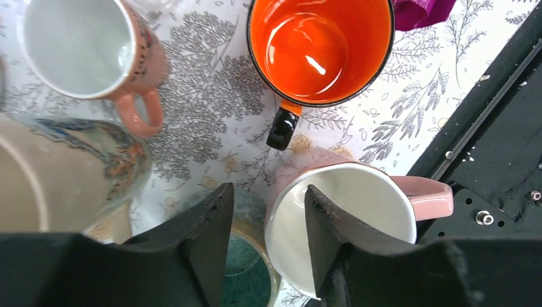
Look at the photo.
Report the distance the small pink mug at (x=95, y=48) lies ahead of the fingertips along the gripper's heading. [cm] Approx. 12.1 cm.
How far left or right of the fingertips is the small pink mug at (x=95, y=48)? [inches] Left: 5.4 in.
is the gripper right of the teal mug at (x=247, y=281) Yes.
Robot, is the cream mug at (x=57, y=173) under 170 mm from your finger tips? Yes.
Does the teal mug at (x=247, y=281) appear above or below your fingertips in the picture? Below.
